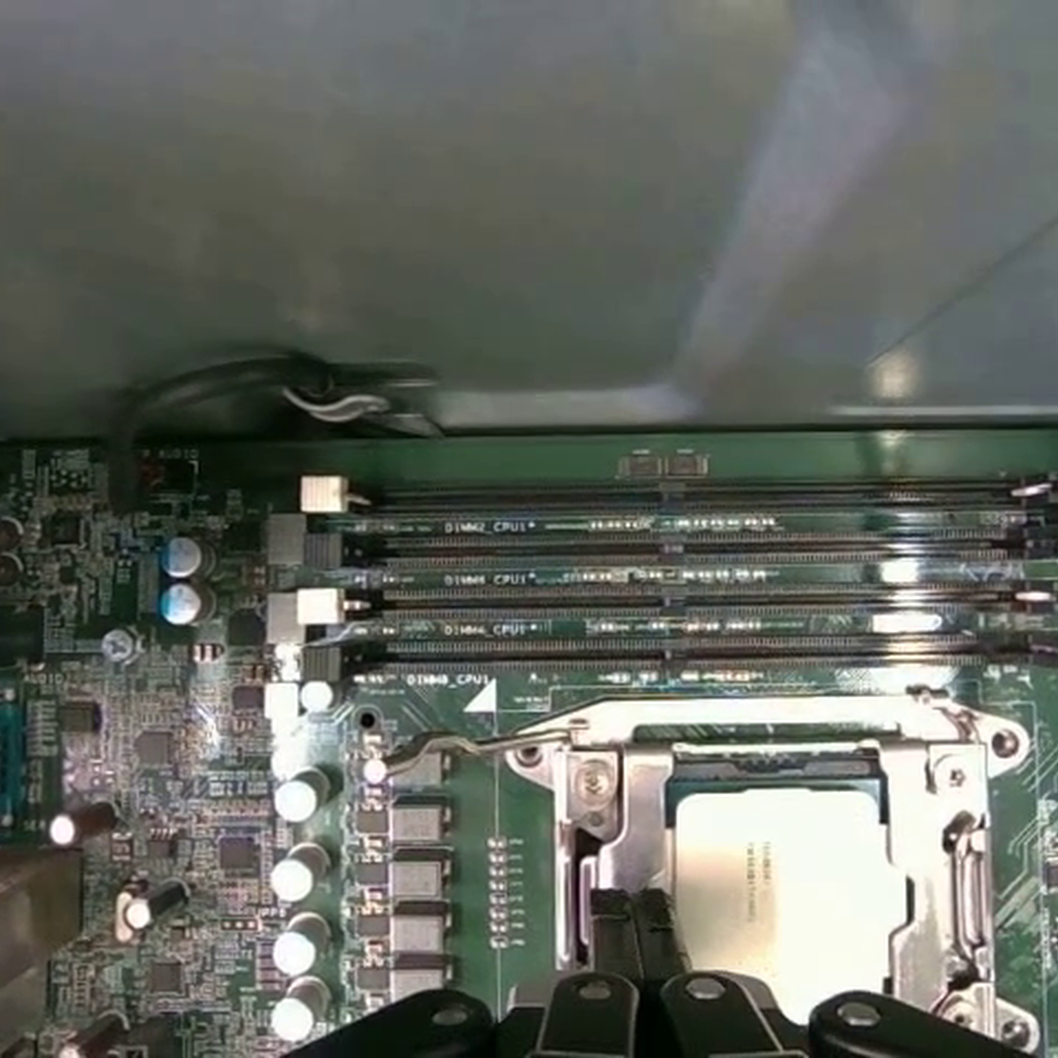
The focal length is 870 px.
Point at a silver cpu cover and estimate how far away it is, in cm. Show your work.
Position in the image: (814, 832)
Opposite edges: (556, 878), (991, 869)
Apparent size = sqrt((991 - 556)^2 + (878 - 869)^2) = 435 px
True size: about 8.3 cm
Distance = focal length * true size / apparent size = 870 * 8.3 / 435 = 16.6 cm
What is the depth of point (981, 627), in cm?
17.0
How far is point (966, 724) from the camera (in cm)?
16.8
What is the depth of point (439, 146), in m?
0.07
